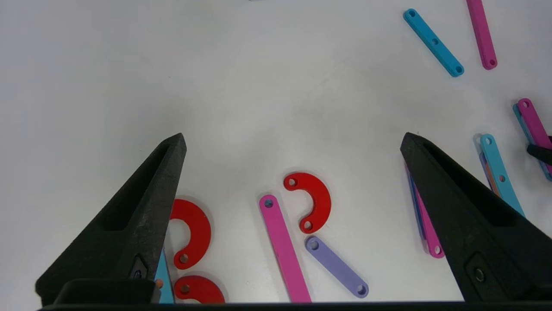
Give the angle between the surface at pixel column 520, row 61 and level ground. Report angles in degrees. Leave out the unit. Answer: 0
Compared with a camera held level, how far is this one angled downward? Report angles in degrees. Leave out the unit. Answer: 75
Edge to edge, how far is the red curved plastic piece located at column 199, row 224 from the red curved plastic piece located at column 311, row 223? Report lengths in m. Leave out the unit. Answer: 0.089
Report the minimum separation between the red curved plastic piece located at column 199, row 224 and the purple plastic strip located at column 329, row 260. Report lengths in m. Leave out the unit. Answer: 0.102
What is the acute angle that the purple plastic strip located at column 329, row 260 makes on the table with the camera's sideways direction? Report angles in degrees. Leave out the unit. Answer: 42
